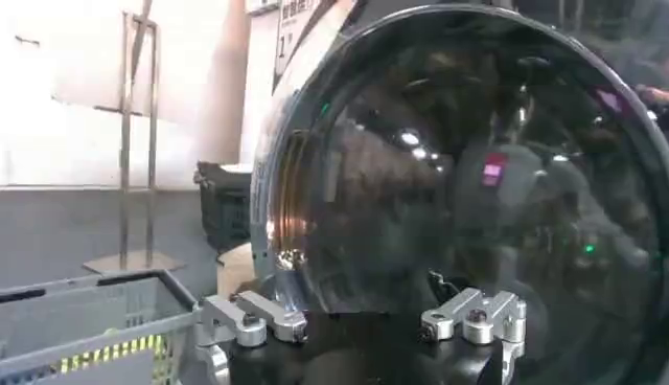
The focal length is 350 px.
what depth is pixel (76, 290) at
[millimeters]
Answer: The camera is 828 mm from pixel (76, 290).
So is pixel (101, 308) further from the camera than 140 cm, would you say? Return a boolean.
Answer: false
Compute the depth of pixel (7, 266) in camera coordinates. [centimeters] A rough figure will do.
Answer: It's 142 cm away.
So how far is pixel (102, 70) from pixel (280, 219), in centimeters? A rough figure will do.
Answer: Roughly 125 cm in a straight line.
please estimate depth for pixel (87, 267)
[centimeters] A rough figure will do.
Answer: It's roughly 148 cm from the lens.
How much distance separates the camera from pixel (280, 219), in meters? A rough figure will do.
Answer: It's roughly 0.50 m from the lens.
